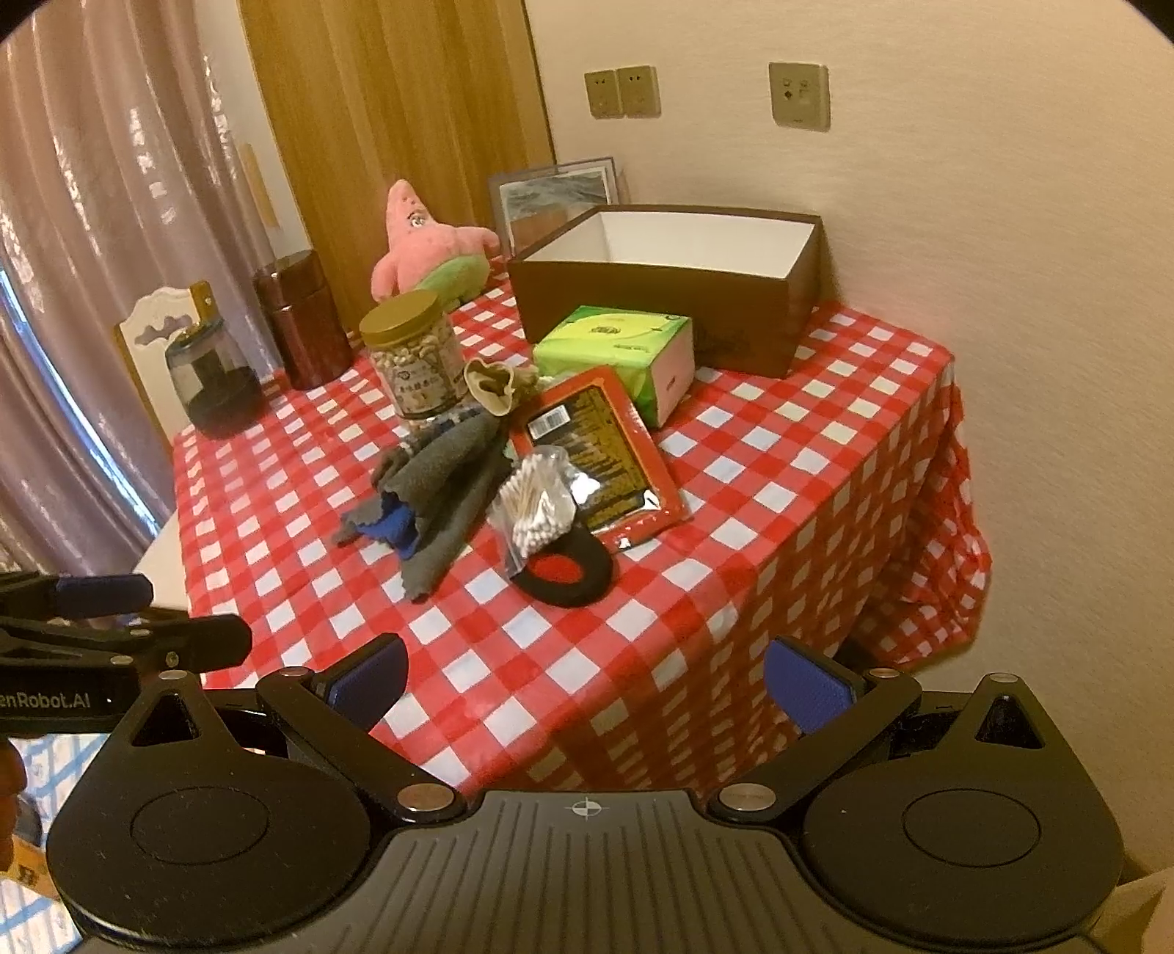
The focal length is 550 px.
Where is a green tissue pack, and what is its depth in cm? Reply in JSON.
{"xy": [650, 349], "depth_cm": 47.6}
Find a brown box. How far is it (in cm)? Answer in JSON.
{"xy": [719, 286], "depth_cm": 51.0}
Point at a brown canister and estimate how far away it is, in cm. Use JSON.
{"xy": [295, 296], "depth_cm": 65.5}
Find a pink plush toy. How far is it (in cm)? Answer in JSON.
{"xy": [438, 256], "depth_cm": 76.1}
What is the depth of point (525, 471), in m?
0.44
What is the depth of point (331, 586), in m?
0.45
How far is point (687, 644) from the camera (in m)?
0.38
